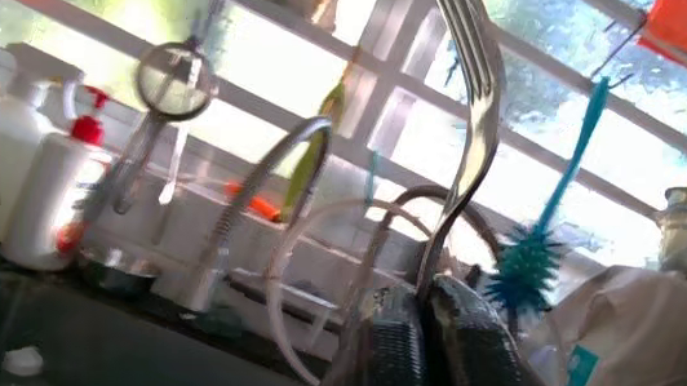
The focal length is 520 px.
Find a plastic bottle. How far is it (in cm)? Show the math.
Location: (44, 231)
Endpoints: (29, 267), (88, 115)
Span in the image = sqrt((88 - 29)^2 + (267 - 115)^2) = 163 px
Real span: about 16.3 cm
Depth = focal length * real span / span in the image = 520 * 16.3 / 163 = 52.0 cm
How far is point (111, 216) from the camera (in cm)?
56.2
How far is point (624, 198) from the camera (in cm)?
69.4
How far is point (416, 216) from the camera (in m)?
0.582
